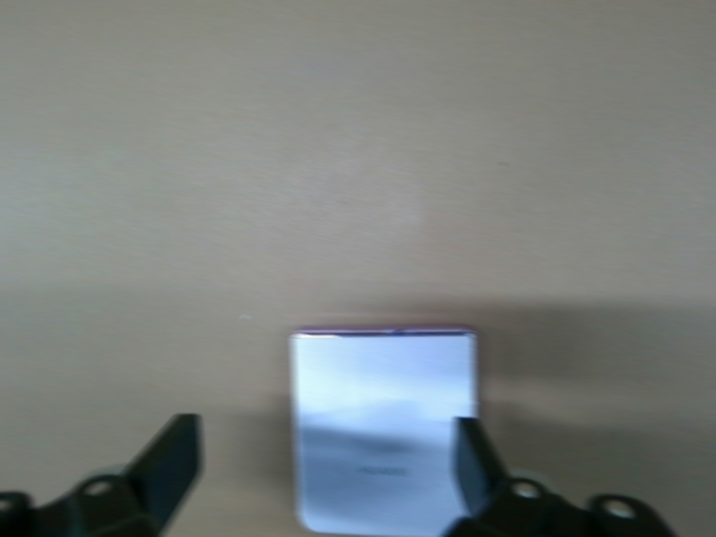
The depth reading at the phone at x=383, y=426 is 172 millimetres.
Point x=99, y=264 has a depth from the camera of 214 millimetres.
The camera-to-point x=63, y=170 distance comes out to 217 millimetres.
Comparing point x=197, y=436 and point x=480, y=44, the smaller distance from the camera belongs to point x=197, y=436.
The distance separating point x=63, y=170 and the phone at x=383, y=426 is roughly 200 millimetres.
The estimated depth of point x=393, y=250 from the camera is 189 millimetres.
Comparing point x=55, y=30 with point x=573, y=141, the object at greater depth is point x=55, y=30.
